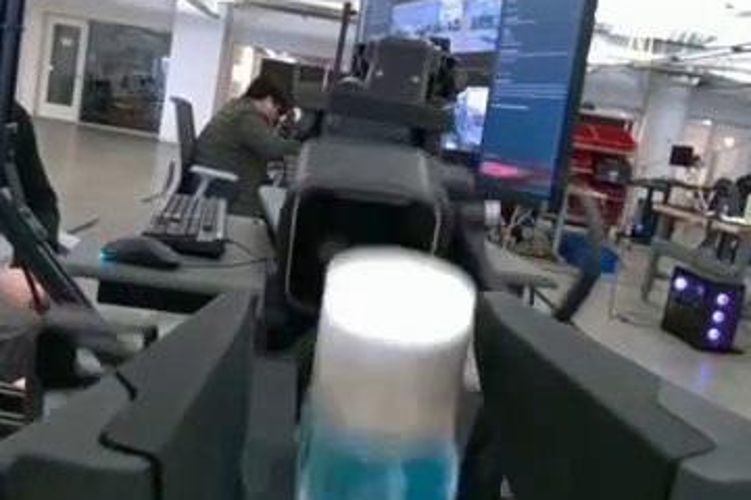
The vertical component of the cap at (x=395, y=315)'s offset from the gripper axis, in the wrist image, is 5 mm up.
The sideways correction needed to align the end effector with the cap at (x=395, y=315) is 3 mm right.
